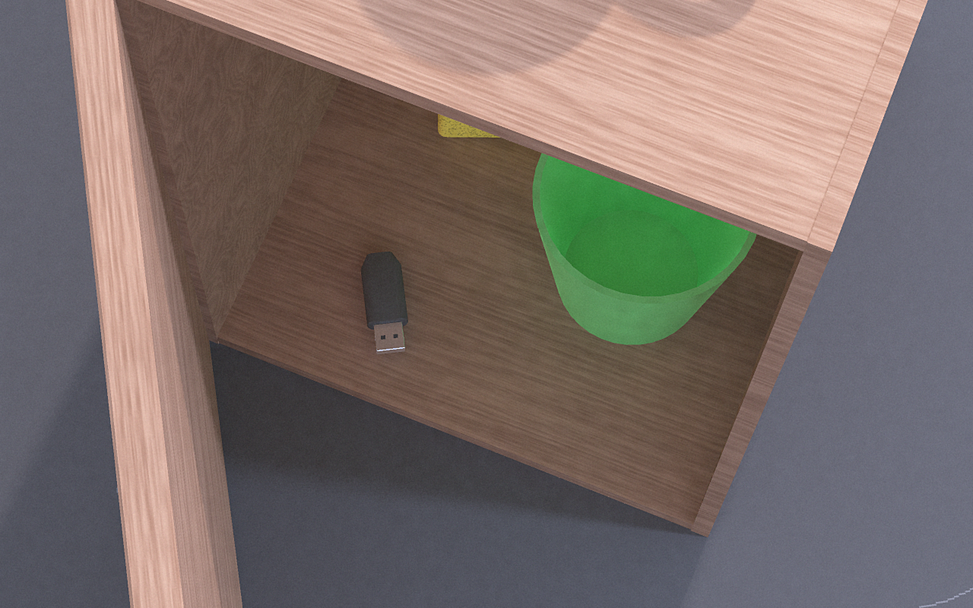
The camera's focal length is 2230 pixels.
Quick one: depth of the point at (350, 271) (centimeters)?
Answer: 95.6 cm
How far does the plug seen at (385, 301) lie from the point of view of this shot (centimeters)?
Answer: 94.0 cm
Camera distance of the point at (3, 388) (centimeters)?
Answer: 94.1 cm
